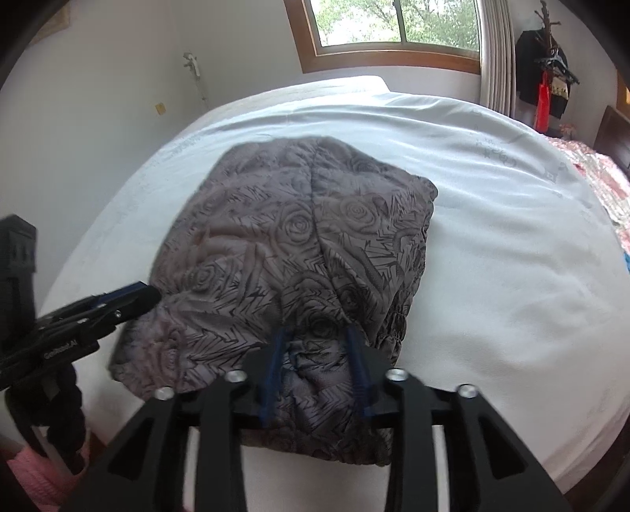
**Question:** The spot at (411, 317) vs the spot at (336, 130): is the first one farther from the camera?
[a] Yes
[b] No
**Answer:** b

**Question:** Would you say the spot at (405, 208) lies more than 4in from where the camera is?
[a] Yes
[b] No
**Answer:** a

**Question:** For the log: distance between the spot at (451, 97) and the spot at (336, 130)?
[a] 198.7in
[b] 141.5in
[c] 100.8in
[d] 71.7in
**Answer:** d

**Question:** which of the spot at (251, 67) and the spot at (208, 376) does the camera see from farther away
[a] the spot at (251, 67)
[b] the spot at (208, 376)
**Answer:** a

**Question:** Depth of the spot at (228, 246) from the viewer?
[a] 22.2in
[b] 5.6in
[c] 14.1in
[d] 8.9in
**Answer:** b

